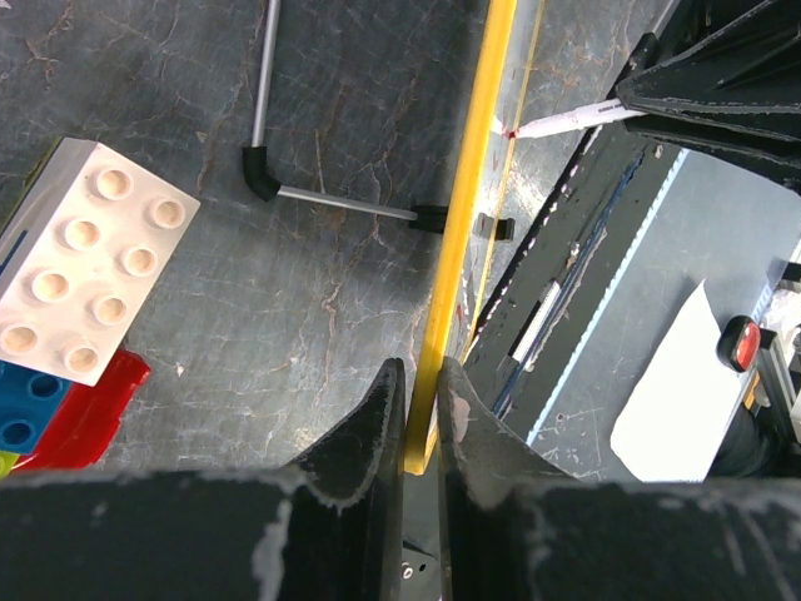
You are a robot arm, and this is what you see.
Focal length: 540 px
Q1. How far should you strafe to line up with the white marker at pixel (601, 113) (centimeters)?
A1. My estimate is 8.2 centimeters to the right.

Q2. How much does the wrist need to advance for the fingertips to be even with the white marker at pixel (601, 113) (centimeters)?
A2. 14.0 centimeters from the fingertips.

